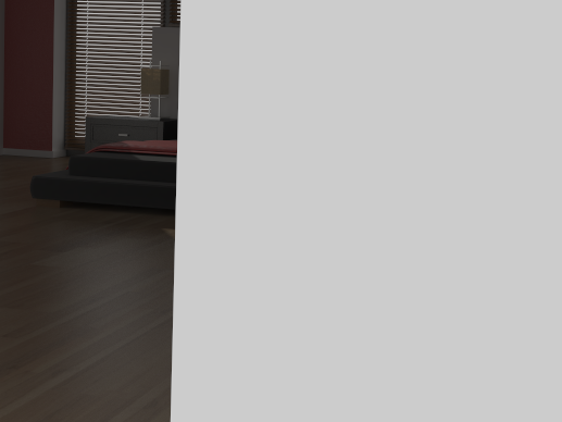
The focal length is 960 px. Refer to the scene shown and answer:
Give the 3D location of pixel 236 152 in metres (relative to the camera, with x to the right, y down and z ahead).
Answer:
(-0.07, -0.09, 1.47)

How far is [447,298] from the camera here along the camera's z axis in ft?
4.62

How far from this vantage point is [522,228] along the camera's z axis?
1.36 metres

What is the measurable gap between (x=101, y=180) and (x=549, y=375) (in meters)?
4.78

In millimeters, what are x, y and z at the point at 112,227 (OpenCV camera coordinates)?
(-919, 88, 5362)

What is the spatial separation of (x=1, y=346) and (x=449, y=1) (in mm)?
2266

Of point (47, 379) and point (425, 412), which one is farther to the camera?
point (47, 379)

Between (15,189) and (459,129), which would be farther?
(15,189)

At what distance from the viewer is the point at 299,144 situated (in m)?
1.44

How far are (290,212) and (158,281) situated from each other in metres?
2.73

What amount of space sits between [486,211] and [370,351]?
276 mm

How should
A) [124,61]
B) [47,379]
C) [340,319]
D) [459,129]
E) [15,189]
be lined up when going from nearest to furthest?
[459,129] → [340,319] → [47,379] → [15,189] → [124,61]

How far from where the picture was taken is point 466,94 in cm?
136

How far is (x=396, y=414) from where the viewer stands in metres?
1.45

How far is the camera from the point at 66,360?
120 inches

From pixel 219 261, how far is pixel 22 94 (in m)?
7.76

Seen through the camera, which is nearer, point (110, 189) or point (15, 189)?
point (110, 189)

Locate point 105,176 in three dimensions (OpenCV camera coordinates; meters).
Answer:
(-1.08, -0.21, 6.02)

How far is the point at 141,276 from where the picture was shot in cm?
420

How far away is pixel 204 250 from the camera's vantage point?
151 cm

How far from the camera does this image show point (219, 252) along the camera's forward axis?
1.51 metres

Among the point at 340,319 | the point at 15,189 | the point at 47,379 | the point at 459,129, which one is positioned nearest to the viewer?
the point at 459,129

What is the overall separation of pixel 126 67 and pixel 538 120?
7.65 m
